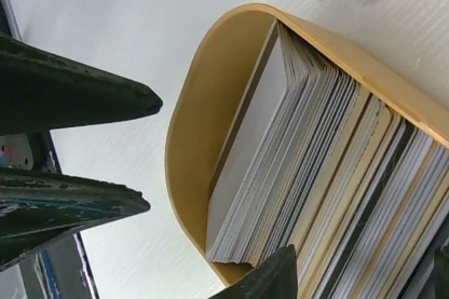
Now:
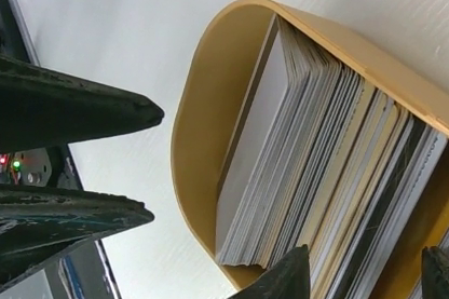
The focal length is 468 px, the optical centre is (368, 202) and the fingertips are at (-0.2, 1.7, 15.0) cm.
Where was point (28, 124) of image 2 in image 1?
[31, 107]
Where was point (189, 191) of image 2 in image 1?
[181, 188]
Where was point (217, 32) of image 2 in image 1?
[219, 34]
